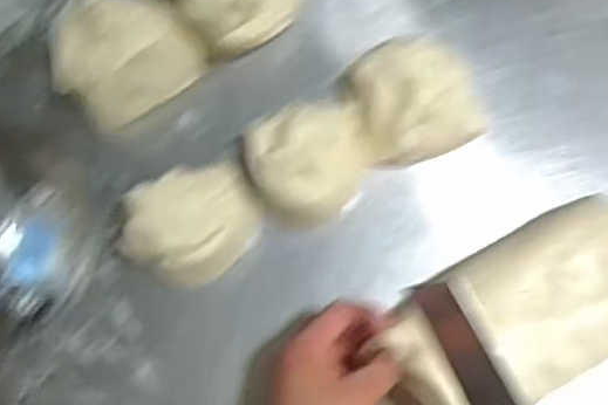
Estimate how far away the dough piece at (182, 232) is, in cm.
53.7
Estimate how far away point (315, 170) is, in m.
0.533
